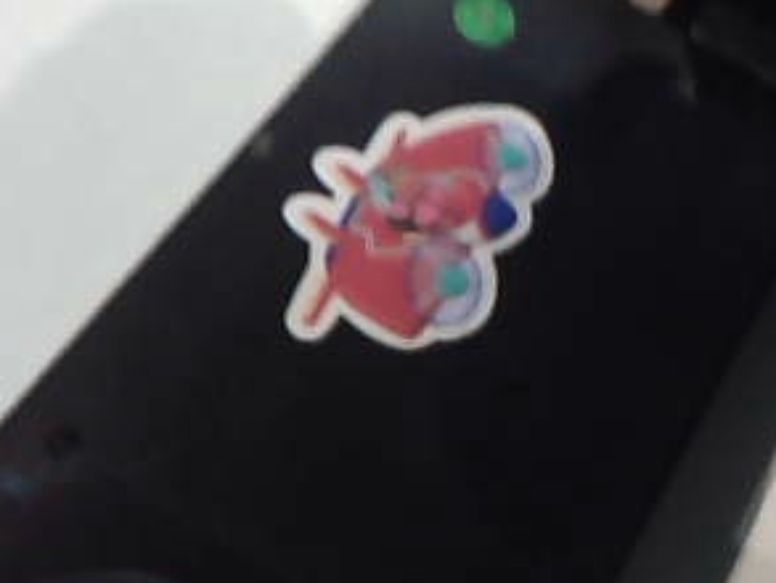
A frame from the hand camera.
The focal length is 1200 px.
- I'm curious how wide the red-and-white logo is. [cm]
- 3.5 cm
- How far does the red-and-white logo lie from the point of view of this shot? [cm]
- 17.9 cm
